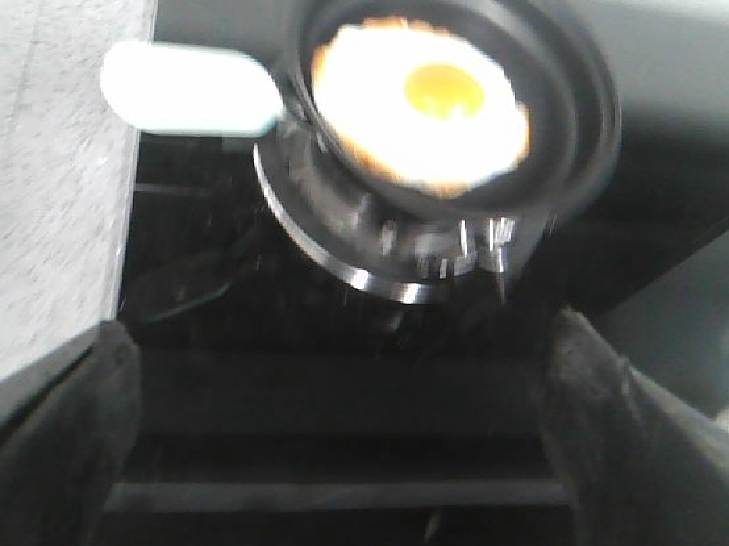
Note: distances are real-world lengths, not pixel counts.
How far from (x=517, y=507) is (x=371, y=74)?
0.216 metres

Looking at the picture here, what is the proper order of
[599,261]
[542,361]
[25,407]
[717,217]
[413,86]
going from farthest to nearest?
[717,217] → [599,261] → [413,86] → [542,361] → [25,407]

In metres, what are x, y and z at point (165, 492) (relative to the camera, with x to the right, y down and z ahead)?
(-0.082, 0.090, 0.273)

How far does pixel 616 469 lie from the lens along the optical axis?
0.276ft

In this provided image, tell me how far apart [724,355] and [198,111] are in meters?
0.327

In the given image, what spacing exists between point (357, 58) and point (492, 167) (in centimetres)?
8.3

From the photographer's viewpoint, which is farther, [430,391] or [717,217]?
[717,217]

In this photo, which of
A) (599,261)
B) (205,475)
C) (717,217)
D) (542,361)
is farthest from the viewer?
(717,217)

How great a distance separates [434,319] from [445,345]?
0.015 m

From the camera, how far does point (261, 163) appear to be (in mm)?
334

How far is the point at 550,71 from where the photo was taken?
13.55 inches

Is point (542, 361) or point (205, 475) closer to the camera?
point (542, 361)

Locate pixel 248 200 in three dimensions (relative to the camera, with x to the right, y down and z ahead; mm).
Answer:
(-61, -38, 338)

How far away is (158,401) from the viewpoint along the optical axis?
0.286 metres

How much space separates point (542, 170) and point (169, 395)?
8.04 inches

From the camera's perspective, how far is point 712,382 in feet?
1.224

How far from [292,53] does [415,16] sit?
0.304ft

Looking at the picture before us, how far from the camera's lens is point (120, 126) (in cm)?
33.6

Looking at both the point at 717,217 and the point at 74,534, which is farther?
the point at 717,217

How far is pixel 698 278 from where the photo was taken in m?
0.402

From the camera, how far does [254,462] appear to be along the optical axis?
0.288 metres

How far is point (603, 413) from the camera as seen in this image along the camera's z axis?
0.290ft

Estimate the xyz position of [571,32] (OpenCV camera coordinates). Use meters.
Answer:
(0.111, -0.128, 0.340)
